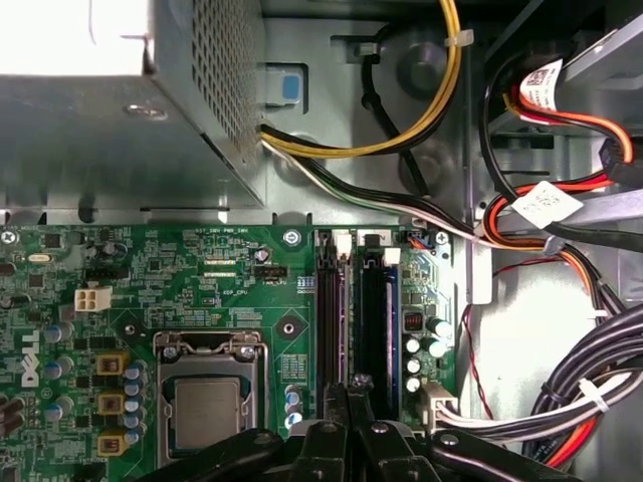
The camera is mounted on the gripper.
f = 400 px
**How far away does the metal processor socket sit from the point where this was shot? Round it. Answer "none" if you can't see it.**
18 cm.

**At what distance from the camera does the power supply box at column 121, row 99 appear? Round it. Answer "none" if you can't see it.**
6 cm.

